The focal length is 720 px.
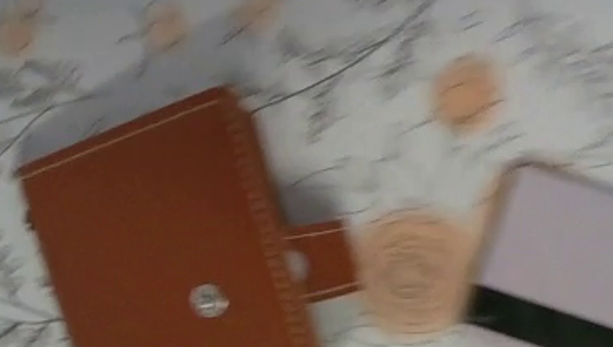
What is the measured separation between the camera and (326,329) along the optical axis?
8.65 inches

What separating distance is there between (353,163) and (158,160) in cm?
5.9

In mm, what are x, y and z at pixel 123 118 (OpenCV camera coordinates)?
(-56, -17, 221)

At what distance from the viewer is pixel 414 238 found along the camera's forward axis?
216mm

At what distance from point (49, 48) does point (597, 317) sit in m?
0.185

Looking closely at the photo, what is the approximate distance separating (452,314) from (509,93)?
68mm

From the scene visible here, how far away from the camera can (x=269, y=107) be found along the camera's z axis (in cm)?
21.7

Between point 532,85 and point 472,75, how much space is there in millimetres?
18

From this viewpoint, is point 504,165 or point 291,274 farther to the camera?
point 504,165

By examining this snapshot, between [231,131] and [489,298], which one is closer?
[231,131]

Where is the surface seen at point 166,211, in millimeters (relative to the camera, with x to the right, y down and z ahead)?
(-37, 10, 192)

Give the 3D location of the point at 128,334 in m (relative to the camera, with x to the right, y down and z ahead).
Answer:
(-0.050, 0.045, 0.203)

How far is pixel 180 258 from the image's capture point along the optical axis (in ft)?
0.631

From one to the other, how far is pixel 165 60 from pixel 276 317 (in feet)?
0.284

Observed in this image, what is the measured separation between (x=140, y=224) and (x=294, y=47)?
0.227 feet

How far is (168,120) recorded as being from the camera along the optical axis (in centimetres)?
19.4

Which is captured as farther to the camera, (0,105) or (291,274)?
(0,105)

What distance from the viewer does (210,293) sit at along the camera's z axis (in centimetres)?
19.0

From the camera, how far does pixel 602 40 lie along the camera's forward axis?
0.684 ft

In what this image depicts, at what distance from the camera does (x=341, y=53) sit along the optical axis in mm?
215

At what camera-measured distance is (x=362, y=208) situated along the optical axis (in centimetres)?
21.7
